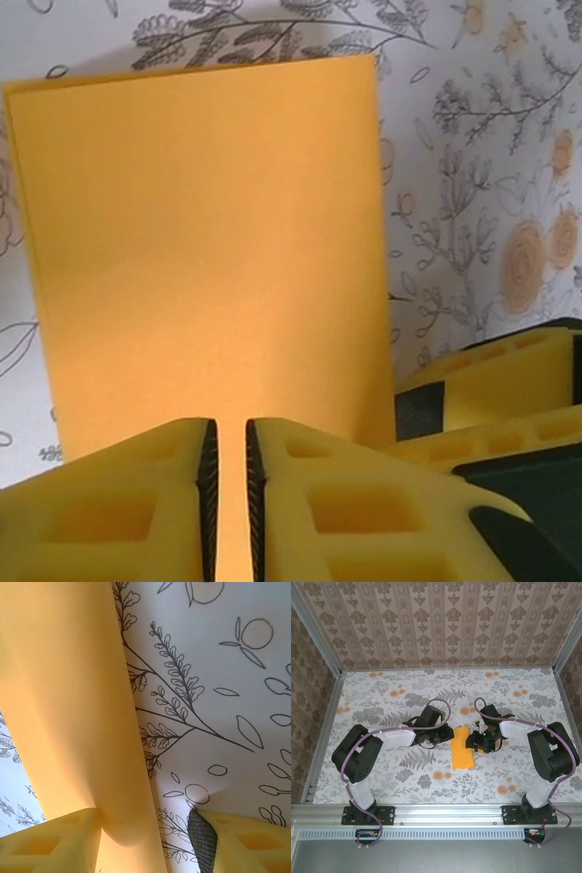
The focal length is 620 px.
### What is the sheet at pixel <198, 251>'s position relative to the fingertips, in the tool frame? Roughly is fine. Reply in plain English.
0.01 m to the left, 0.01 m up and 0.05 m forward from the fingertips.

